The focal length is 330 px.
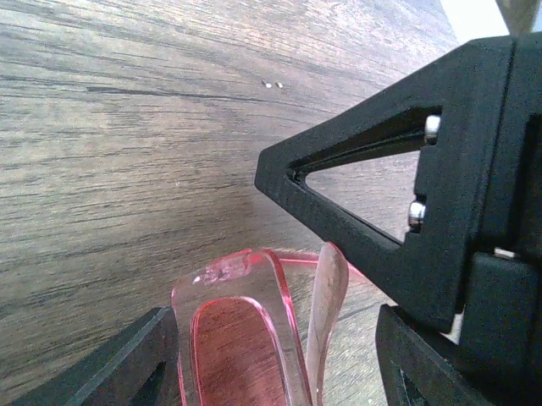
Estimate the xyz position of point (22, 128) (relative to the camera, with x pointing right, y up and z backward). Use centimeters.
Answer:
(-7.2, 2.2, -9.3)

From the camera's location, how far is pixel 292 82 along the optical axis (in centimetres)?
17.5

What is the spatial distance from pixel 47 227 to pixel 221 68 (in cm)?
9.6

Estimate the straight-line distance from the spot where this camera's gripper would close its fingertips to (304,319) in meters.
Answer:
0.039

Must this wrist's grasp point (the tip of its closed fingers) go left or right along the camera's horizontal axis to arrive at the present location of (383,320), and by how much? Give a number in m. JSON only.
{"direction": "right", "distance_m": 0.029}

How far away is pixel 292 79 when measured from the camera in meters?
0.176

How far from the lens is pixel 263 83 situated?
0.161 meters

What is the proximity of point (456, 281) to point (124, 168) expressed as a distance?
0.099 metres

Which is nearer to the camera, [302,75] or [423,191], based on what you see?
[423,191]

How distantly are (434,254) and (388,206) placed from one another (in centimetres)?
12.6

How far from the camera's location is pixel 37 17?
0.106 m

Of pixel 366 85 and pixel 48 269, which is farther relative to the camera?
pixel 366 85

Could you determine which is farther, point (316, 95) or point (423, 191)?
point (316, 95)

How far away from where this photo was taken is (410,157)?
0.745 ft

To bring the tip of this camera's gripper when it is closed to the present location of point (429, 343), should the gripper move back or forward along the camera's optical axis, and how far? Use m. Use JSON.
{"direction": "back", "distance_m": 0.027}

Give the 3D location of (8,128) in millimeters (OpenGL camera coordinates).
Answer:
(-74, 21, -91)

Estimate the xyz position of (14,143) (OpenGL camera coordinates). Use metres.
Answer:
(-0.072, 0.017, -0.091)

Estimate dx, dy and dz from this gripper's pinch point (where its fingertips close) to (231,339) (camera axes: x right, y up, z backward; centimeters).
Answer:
(-1.5, -1.0, -1.6)

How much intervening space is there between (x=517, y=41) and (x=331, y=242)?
0.205 ft

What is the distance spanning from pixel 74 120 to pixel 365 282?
0.448ft

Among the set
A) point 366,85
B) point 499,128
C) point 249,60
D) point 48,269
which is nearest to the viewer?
point 499,128

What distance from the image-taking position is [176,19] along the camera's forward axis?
0.461 ft

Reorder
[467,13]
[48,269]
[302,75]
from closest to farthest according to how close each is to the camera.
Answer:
1. [48,269]
2. [302,75]
3. [467,13]

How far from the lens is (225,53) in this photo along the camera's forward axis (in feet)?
0.498

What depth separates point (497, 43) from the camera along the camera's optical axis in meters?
0.067

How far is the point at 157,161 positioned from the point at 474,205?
0.314 feet

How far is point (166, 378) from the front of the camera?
8.7 cm
